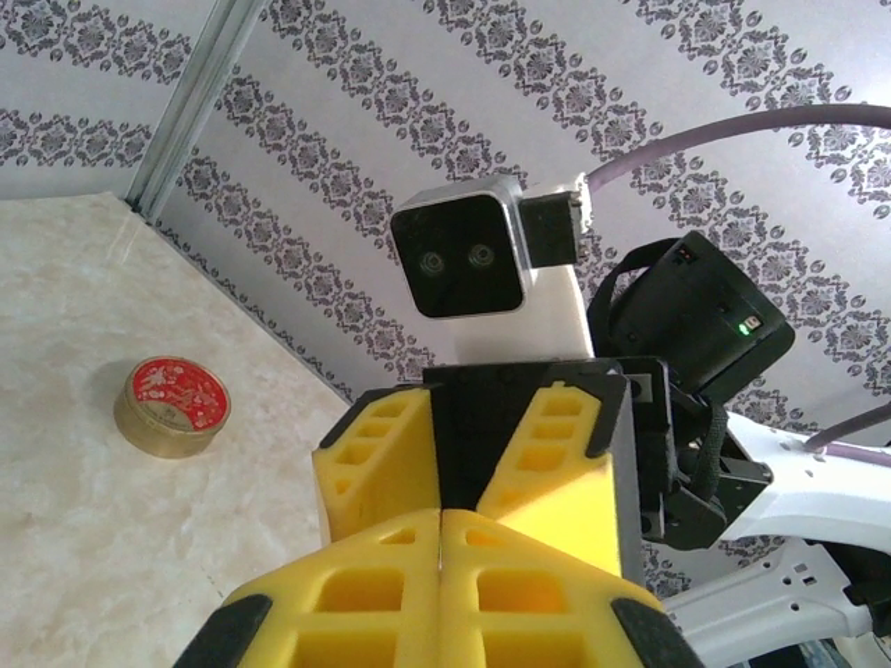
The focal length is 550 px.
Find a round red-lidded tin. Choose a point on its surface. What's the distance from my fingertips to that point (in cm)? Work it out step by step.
Where the fingertips would meet: at (441, 538), depth ≈ 9.4 cm
Round red-lidded tin: at (171, 407), depth ≈ 50.8 cm
Forward = object depth - fingertip depth = 50.8 - 9.4 = 41.4 cm
Right of the fingertips ≈ -24.7 cm
Down from the fingertips ≈ 3.0 cm
Distance = sqrt(forward^2 + right^2 + down^2) = sqrt(41.4^2 + (-24.7)^2 + 3.0^2) = 48.3 cm
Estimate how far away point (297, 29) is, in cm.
70.0
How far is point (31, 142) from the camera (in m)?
0.620
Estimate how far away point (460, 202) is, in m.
0.169
